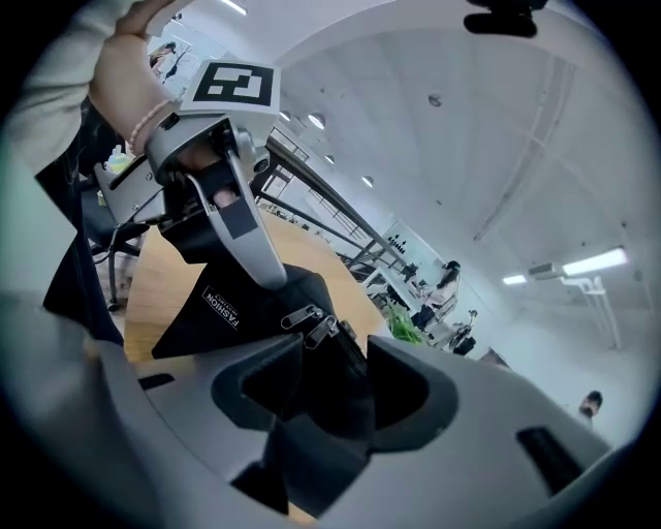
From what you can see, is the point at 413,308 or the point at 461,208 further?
the point at 461,208

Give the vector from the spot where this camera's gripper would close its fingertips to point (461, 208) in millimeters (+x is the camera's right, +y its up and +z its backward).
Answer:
(4002, 1712, -3770)

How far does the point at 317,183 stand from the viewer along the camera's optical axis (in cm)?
79.7

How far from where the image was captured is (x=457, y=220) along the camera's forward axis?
15.411ft

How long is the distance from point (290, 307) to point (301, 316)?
0.01 metres

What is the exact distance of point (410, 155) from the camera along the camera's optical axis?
3.86 metres

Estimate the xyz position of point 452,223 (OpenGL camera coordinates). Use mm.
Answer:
(4458, 1406, -4832)

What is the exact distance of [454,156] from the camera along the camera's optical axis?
2.57 m

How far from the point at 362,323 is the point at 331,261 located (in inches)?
13.28

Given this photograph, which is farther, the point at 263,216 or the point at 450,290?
the point at 450,290

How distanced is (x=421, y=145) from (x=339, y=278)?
4560 millimetres

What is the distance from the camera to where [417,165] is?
13.216 ft

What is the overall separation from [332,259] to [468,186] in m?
4.46

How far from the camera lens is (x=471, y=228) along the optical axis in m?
4.17

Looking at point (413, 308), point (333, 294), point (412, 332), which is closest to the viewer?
point (412, 332)

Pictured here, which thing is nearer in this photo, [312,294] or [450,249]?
[312,294]

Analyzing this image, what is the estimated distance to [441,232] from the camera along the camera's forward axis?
5.04 metres

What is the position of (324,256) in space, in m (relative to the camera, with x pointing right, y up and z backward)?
(-0.033, 0.024, -0.743)

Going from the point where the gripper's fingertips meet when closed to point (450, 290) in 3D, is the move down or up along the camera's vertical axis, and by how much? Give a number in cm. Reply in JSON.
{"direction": "down", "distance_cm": 36.5}

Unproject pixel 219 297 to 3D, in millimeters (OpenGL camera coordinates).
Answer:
(-103, -32, -124)

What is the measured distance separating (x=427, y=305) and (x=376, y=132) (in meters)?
5.08

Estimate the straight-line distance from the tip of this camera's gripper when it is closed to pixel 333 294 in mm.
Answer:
419

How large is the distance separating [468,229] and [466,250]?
0.76m

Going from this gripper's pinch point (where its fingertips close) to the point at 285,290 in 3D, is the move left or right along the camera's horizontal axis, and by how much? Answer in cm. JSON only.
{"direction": "left", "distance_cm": 3.5}

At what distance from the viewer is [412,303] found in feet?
6.12

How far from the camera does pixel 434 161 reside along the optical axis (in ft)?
10.84

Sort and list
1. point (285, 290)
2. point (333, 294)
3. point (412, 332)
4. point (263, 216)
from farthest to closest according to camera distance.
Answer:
point (263, 216) → point (333, 294) → point (412, 332) → point (285, 290)
